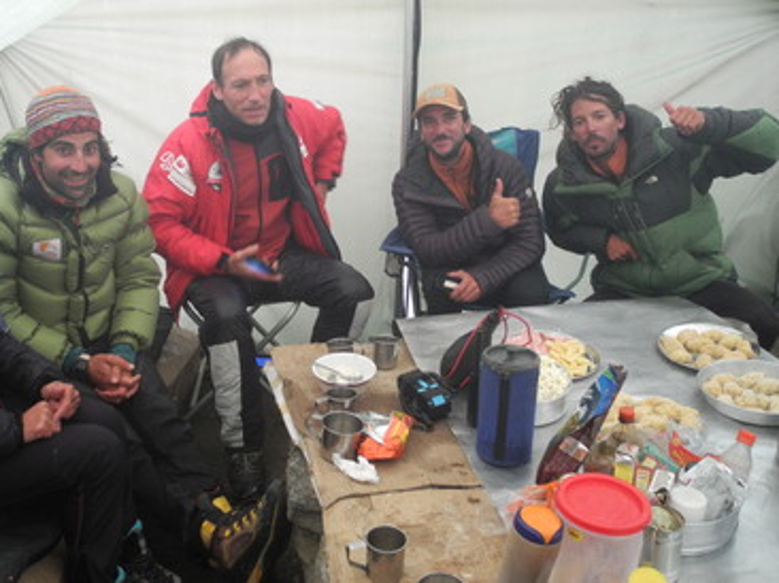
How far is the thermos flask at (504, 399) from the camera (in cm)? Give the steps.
Opposite edges: (511, 345), (500, 468)
Physical size ≈ 24.3 cm
Size in pixels = sqrt((511 - 500)^2 + (468 - 345)^2) = 123 px
Focal length ≈ 780 px
Depth = focal length * physical size / size in pixels = 780 * 24.3 / 123 = 154.1 cm
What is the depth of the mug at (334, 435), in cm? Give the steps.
Opposite edges: (310, 427), (363, 427)
Physical size ≈ 10.7 cm
Size in pixels = 363 - 310 = 53 px
Depth = focal length * physical size / size in pixels = 780 * 10.7 / 53 = 157.5 cm
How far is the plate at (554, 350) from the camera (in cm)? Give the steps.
Opposite edges: (504, 342), (599, 365)
Physical size ≈ 24.5 cm
Size in pixels = sqrt((599 - 504)^2 + (365 - 342)^2) = 98 px
Depth = focal length * physical size / size in pixels = 780 * 24.5 / 98 = 195.0 cm
